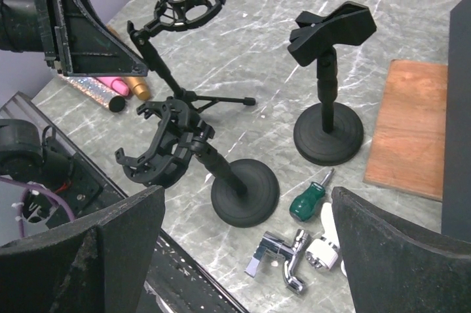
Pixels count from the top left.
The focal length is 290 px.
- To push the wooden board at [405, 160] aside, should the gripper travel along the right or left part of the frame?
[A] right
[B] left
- [A]
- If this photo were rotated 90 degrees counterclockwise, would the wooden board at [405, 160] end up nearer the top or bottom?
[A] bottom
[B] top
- [B]
